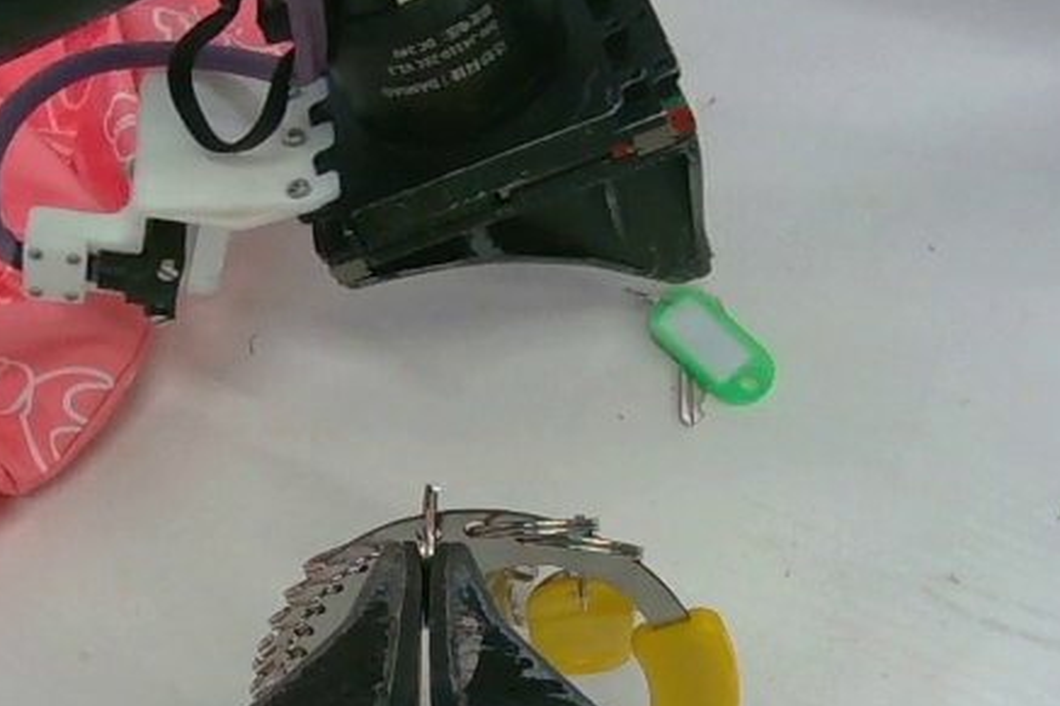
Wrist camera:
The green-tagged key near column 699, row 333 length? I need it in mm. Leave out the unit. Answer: 49
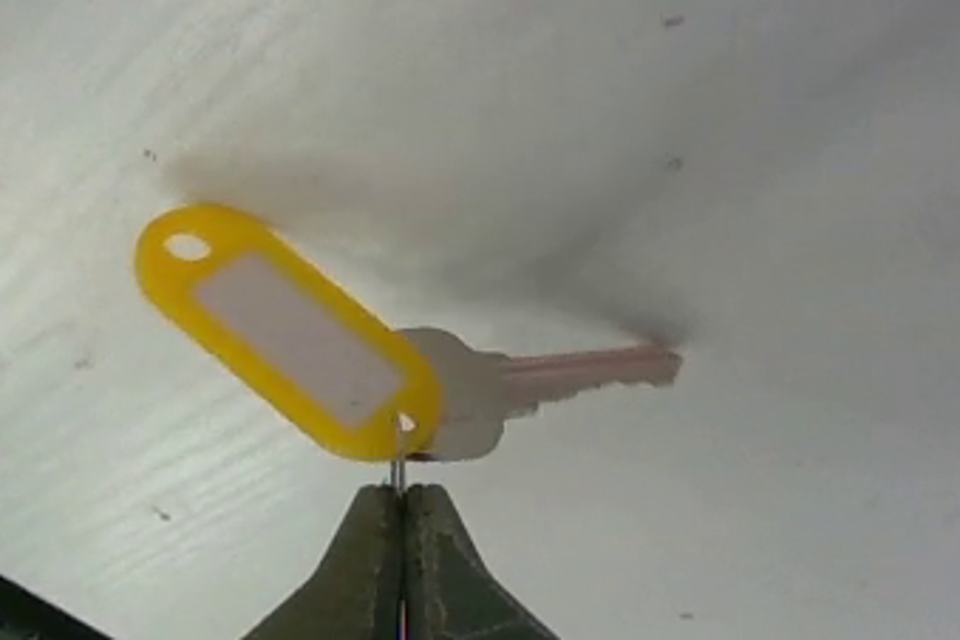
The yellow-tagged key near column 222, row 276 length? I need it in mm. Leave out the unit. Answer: 51
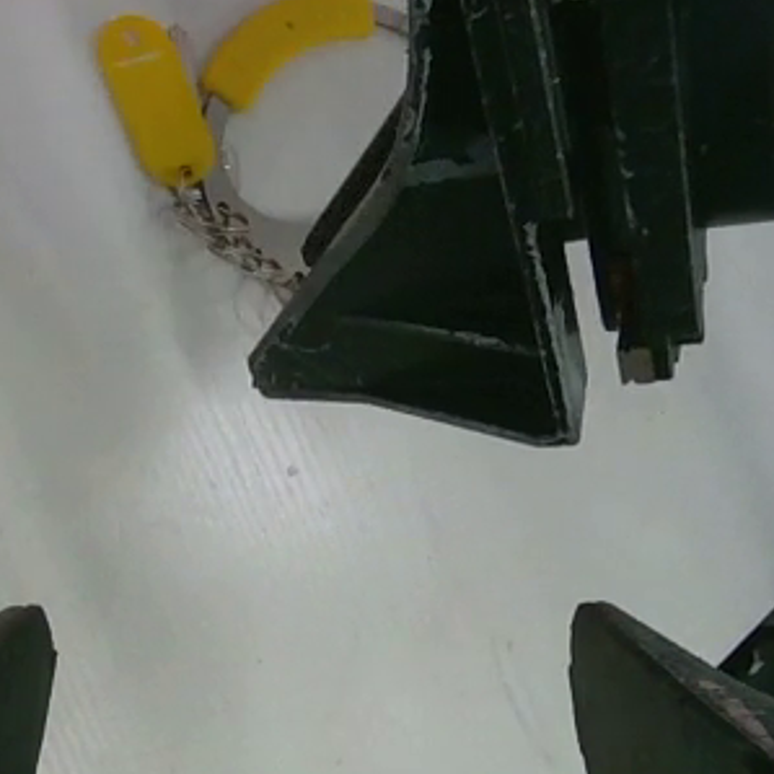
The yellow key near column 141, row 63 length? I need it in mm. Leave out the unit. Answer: 50
